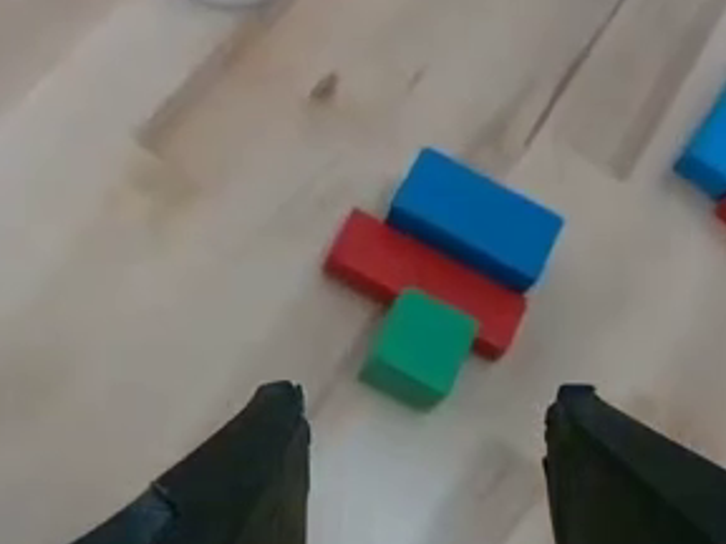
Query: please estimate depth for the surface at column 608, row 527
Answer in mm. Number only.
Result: 84
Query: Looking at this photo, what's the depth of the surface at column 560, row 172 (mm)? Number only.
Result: 347
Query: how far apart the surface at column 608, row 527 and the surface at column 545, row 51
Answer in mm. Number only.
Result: 317
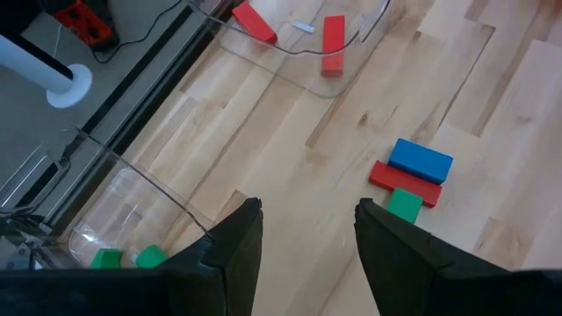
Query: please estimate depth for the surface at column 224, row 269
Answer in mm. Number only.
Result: 60
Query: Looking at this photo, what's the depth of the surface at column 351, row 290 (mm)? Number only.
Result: 305
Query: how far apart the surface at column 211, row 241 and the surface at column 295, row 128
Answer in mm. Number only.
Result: 316
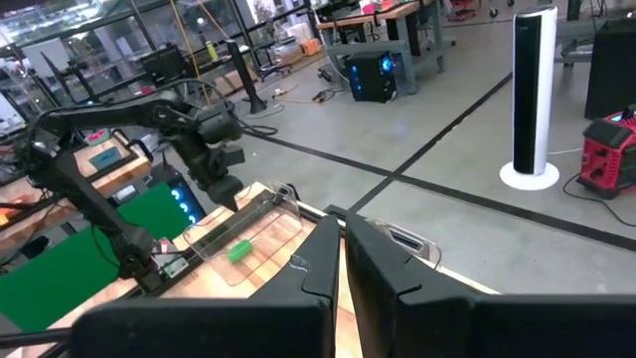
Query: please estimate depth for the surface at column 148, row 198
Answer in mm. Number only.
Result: 1593
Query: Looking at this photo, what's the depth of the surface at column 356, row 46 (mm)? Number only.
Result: 3373
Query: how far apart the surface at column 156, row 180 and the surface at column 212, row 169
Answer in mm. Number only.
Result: 1428
